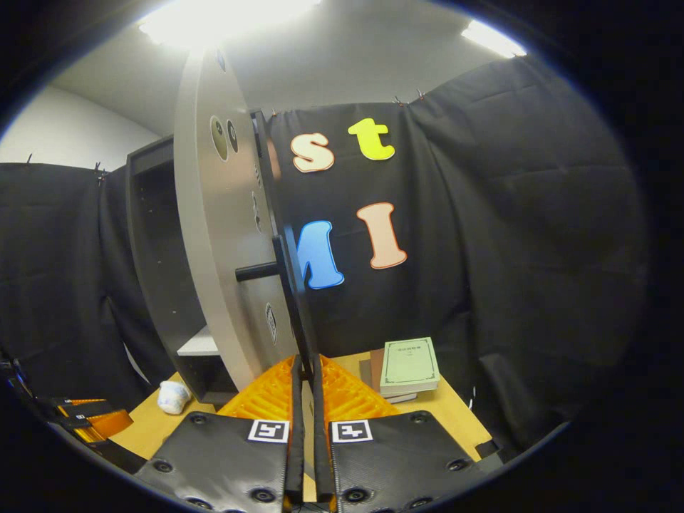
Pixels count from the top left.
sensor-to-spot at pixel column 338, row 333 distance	96.0 cm
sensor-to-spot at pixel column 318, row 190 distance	93.7 cm
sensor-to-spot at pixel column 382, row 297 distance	100.4 cm
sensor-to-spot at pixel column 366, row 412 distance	6.6 cm
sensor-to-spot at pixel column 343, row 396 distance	7.8 cm
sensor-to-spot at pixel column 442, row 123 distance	84.2 cm
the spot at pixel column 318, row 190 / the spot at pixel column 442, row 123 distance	72.8 cm
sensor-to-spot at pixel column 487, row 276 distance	78.2 cm
